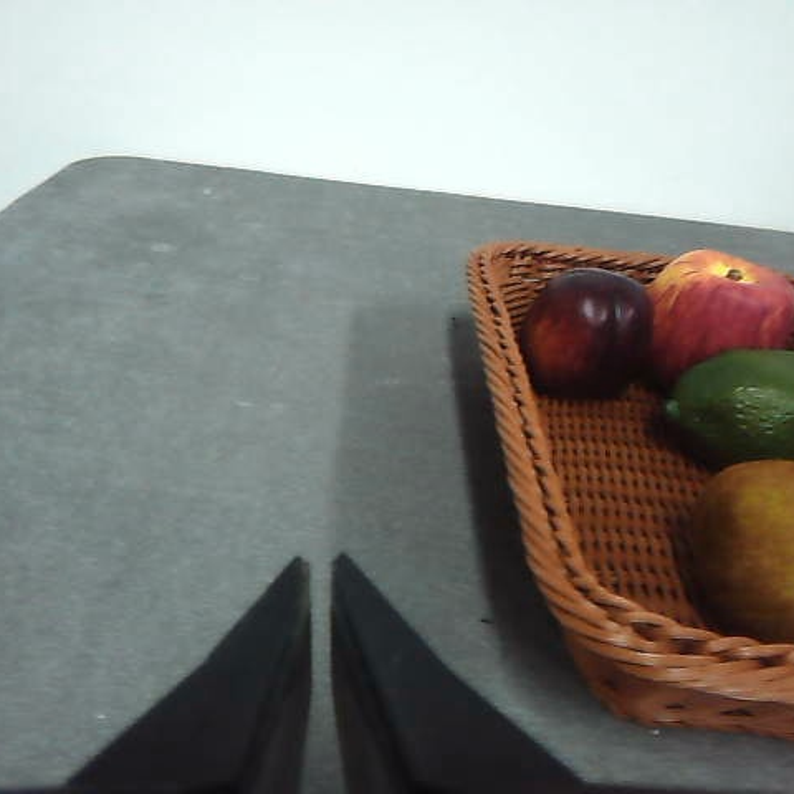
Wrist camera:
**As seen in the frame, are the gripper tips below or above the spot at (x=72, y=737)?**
Above

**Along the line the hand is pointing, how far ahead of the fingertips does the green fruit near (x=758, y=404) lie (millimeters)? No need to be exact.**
193

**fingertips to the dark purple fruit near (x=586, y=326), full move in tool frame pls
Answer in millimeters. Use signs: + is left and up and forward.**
[-125, -23, 243]

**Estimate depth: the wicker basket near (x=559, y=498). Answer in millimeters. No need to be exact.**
236

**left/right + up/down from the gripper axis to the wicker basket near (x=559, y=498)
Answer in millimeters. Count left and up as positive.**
[-74, -41]

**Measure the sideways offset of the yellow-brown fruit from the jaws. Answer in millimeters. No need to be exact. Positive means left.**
-146

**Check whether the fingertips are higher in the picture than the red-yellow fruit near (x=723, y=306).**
Nope

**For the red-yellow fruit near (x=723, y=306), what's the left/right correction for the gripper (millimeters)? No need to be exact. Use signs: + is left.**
-188

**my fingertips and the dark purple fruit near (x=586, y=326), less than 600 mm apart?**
Yep

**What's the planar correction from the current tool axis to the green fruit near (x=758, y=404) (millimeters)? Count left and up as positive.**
[-183, -43]

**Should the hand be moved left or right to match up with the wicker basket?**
right

